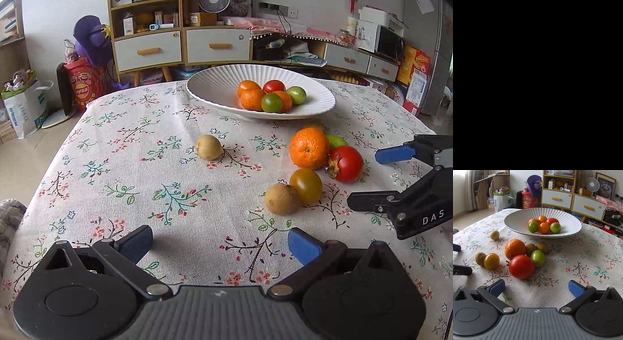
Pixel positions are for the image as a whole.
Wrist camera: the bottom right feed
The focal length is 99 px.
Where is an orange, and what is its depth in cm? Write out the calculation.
Pixel: (515, 248)
Edge pixels: (504, 252), (525, 244)
Size in the image = √((525 - 504)² + (252 - 244)²) = 22 px
Actual size ≈ 3.9 cm
Depth = focal length × actual size / size in the image = 99 × 3.9 / 22 = 17.5 cm
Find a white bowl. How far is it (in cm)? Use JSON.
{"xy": [514, 224], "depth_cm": 24.5}
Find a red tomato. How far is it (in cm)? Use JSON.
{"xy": [522, 266], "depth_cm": 14.1}
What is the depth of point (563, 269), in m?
0.17
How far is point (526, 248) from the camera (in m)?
0.19
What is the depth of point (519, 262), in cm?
14.2
